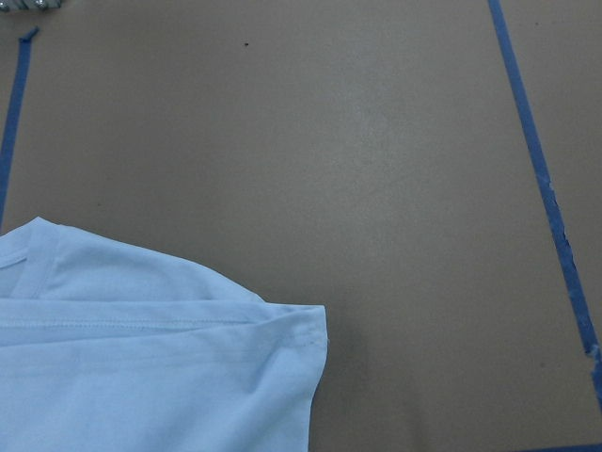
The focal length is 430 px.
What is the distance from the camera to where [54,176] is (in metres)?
0.324

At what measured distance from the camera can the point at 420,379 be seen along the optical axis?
27.3 cm

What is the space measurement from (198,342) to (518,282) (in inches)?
8.48

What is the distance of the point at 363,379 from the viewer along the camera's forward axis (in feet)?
0.898

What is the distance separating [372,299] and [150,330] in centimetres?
14.8

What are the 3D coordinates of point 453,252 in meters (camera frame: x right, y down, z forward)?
(0.105, 0.020, 0.301)

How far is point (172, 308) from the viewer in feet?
0.945

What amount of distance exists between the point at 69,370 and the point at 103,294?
0.167ft

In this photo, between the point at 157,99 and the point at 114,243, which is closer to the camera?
the point at 114,243

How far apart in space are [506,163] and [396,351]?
0.535 ft

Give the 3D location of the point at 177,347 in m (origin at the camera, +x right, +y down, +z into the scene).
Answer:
(-0.080, 0.079, 0.279)

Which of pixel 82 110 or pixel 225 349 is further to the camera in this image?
pixel 82 110

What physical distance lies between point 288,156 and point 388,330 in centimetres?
14.4

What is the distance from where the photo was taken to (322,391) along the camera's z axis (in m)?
0.273

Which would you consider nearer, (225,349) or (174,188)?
(225,349)

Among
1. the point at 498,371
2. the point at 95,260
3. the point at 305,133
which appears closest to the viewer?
the point at 498,371

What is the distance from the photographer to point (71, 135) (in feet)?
1.101

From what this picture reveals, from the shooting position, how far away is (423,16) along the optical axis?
0.373 metres

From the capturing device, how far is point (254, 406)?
0.871ft

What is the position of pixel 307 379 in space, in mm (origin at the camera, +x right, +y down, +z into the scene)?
(3, 96, 269)

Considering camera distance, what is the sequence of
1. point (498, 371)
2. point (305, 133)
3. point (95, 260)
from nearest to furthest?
point (498, 371)
point (95, 260)
point (305, 133)

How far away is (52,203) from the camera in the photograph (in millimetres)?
316
